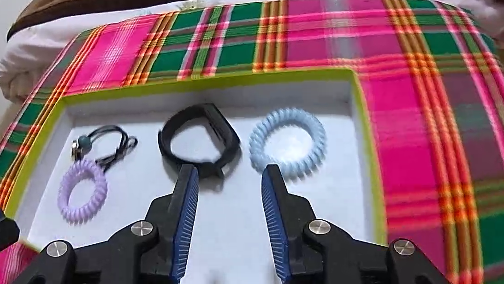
From the camera's view, to reach the black wristband, which way must the plaid cloth at (456, 166) travel horizontally? Answer: Left.
Can you tell whether the plaid cloth at (456, 166) is farther from the camera or closer to it than the black wristband? Answer: Closer.
Is the black wristband over 20 mm across? Answer: Yes.
Assuming the plaid cloth at (456, 166) stays put, should the black wristband be carried down or up in the picture to reach it? Answer: Down.
